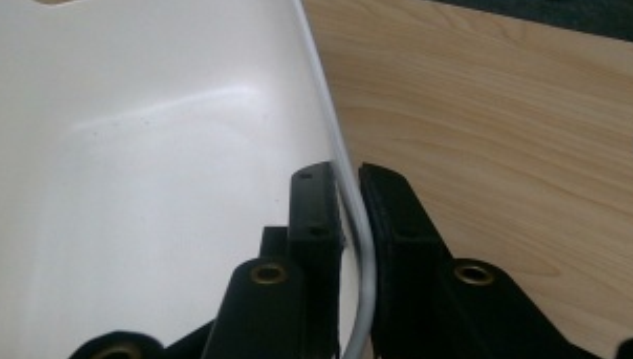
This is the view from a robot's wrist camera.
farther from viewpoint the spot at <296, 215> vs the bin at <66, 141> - the bin at <66, 141>
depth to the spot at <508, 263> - 9.0 inches
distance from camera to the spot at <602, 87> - 11.5 inches
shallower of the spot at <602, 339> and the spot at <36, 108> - the spot at <602, 339>
